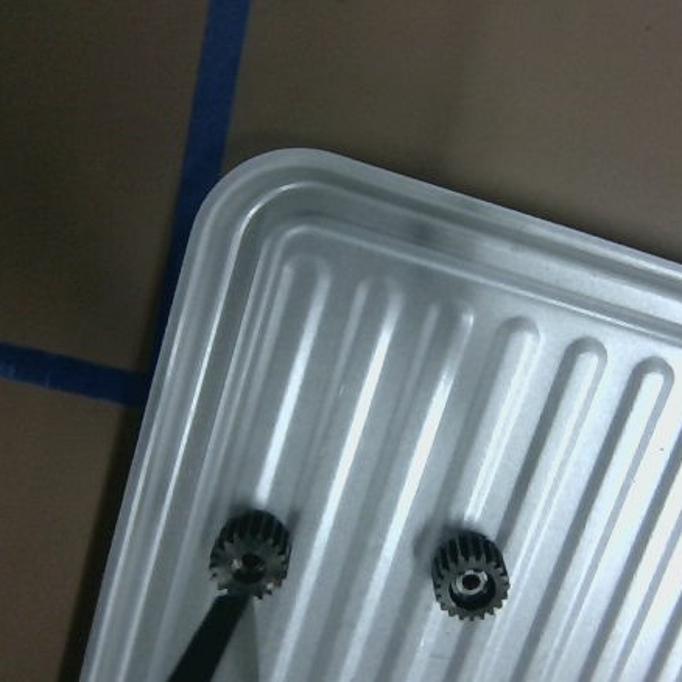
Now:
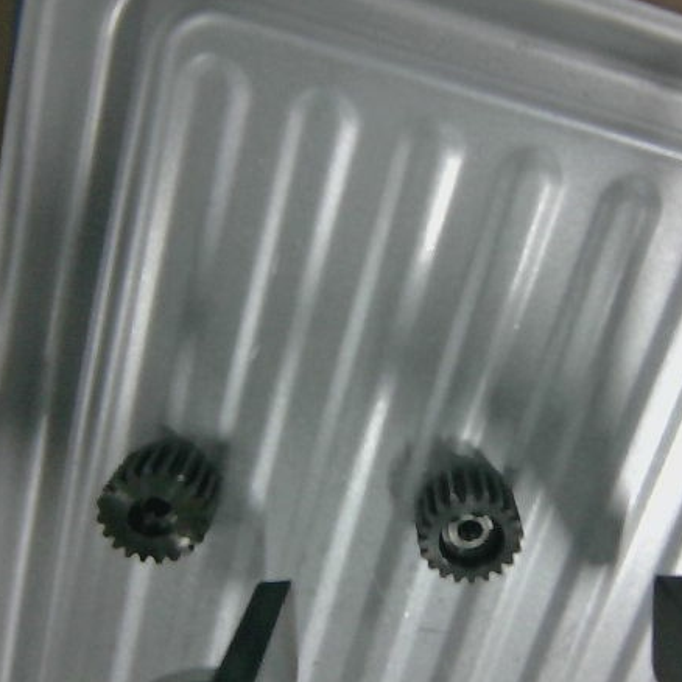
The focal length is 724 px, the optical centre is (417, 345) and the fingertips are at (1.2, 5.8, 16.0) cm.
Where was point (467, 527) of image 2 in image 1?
[469, 579]
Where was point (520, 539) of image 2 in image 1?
[507, 589]
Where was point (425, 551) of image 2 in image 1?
[439, 597]
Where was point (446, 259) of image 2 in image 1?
[459, 389]
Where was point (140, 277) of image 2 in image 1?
[247, 398]
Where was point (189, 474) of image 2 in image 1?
[275, 537]
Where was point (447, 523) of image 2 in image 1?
[455, 576]
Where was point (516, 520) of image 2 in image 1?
[504, 575]
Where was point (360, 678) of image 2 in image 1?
out of view
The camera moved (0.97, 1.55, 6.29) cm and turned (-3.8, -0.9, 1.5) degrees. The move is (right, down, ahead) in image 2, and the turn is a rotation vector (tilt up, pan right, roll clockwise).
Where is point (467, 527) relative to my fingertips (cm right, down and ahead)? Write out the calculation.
Same point in image 1: (469, 579)
Lens distortion: small
Corrected for the turn = (469, 579) rotated by (3.8, 0.9, -1.5) degrees = (485, 526)
Disparity in x = 485 − 467 = 18 px
Pixels from centre = 485 − 417 = 68 px
Depth = (focal length × move right − pixels from centre × move ahead) / disparity = (724 × 0.97 − 68 × 6.29) / 18 = (702.28 − 427.72) / 18 = 274.56 / 18 = 15.3 cm
Right of the camera = (x − centre x) × depth / focal length = (467 − 417) × 15.3 / 724 = 1.1 cm
Down from the camera = (y − centre y) × depth / focal length = (527 − 345) × 15.3 / 724 = 3.8 cm
From the fingertips = (right, down, depth) − fingertips = (1.1, 3.8, 15.3) − (1.2, 5.8, 16.0) = (-0.1, -2.0, -0.7) cm
Is that point where the fingertips would close? no
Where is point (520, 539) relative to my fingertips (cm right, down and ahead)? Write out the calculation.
Same point in image 1: (507, 589)
Lens distortion: small
Corrected for the turn = (507, 589) rotated by (3.8, 0.9, -1.5) degrees = (522, 535)
Disparity in y = 535 − 539 = -4 px, too small to triangulate
Estimated depth ≈ 14.7 cm
Right of the camera = (x − centre x) × depth / focal length = (520 − 417) × 14.7 / 724 = 2.1 cm
Down from the camera = (y − centre y) × depth / focal length = (539 − 345) × 14.7 / 724 = 3.9 cm
From the fingertips = (right, down, depth) − fingertips = (2.1, 3.9, 14.7) − (1.2, 5.8, 16.0) = (0.9, -1.9, -1.3) cm
Is that point where the fingertips would close? no
